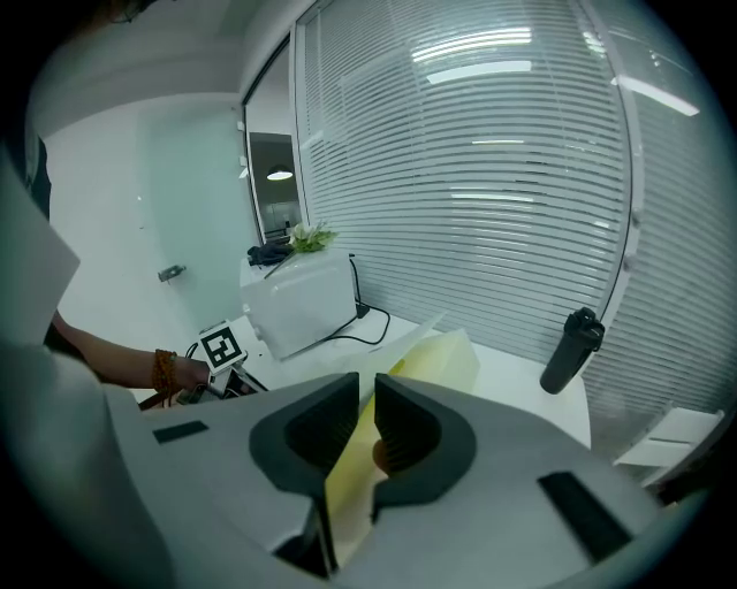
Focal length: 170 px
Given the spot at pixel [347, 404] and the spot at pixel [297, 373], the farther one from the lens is the spot at pixel [297, 373].
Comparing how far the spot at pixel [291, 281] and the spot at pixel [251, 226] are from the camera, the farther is the spot at pixel [251, 226].
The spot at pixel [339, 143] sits 54.2 centimetres from the camera.
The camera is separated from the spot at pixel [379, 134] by 43.9 centimetres.
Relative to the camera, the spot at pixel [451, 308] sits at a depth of 50.6 centimetres.
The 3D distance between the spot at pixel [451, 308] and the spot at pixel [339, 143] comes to 72.3 centimetres.
